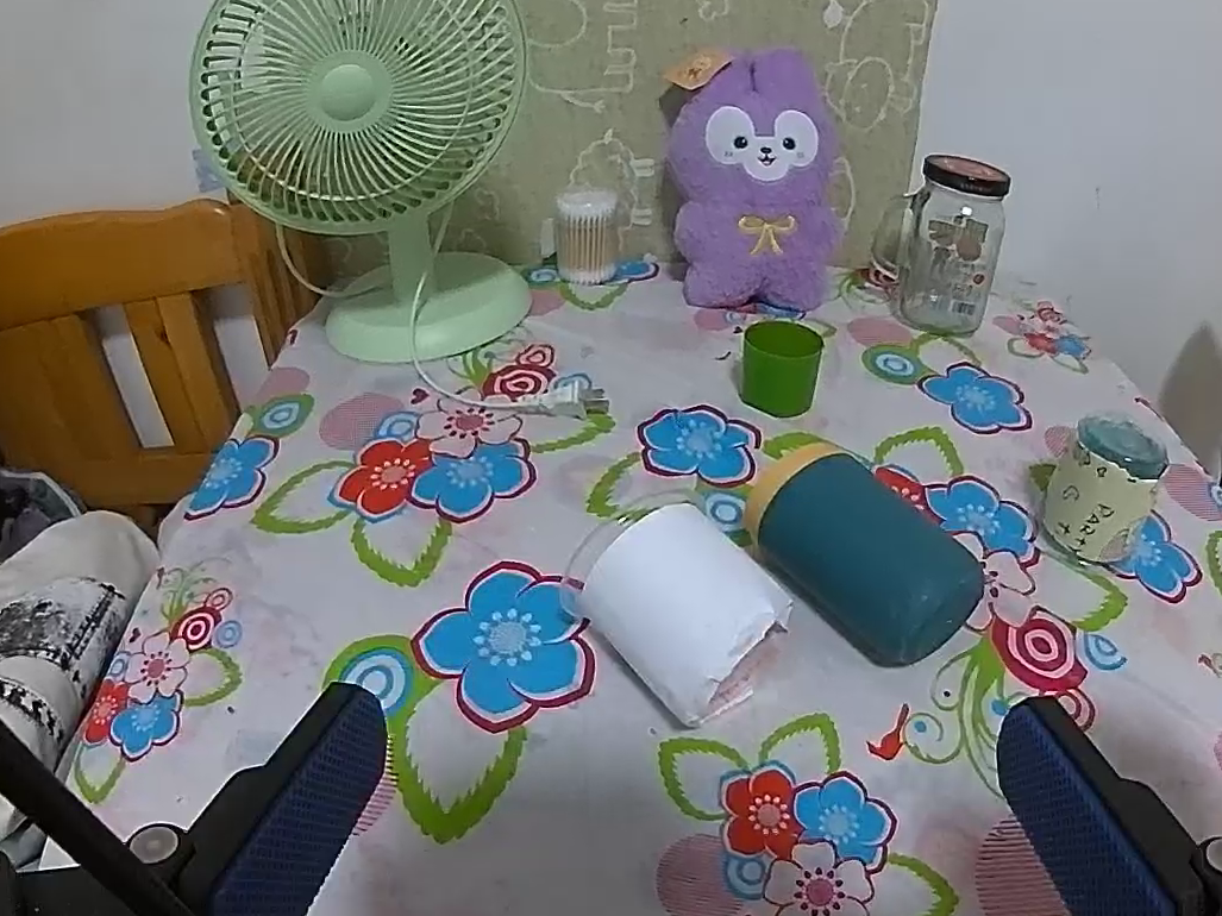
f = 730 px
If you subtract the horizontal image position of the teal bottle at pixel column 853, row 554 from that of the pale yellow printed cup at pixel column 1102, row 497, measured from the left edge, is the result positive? yes
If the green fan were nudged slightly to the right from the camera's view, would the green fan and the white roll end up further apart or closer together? closer together
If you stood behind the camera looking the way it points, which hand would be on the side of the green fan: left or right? left
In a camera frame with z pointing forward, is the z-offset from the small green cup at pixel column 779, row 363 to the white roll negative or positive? negative
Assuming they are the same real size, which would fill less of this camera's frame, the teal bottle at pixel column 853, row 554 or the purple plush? the purple plush
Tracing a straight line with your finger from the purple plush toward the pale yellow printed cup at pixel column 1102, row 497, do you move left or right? right
